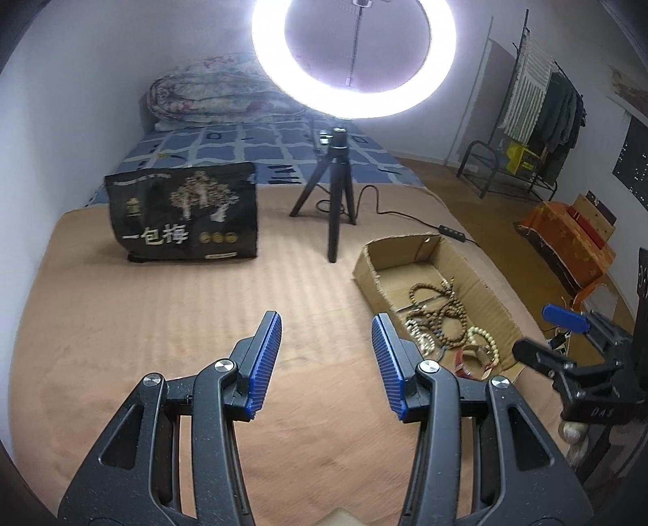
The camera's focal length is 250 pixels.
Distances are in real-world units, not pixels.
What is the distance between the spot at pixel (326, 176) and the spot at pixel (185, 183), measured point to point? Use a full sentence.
distance from the spot at pixel (326, 176) to the spot at pixel (185, 183) is roughly 0.419 m

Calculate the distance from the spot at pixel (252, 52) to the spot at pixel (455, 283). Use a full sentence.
As the crow flies, the spot at pixel (252, 52) to the spot at pixel (455, 283) is 1.079 m.

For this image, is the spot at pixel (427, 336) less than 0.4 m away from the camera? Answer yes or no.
yes

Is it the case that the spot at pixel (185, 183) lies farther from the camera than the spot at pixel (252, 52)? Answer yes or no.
no

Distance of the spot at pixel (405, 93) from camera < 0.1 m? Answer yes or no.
no

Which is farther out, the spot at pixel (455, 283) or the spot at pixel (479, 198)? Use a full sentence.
Between the spot at pixel (455, 283) and the spot at pixel (479, 198), the more distant from the lens is the spot at pixel (479, 198).

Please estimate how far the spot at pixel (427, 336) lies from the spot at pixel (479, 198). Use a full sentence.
From the spot at pixel (427, 336) to the spot at pixel (479, 198) it is 1.721 m.

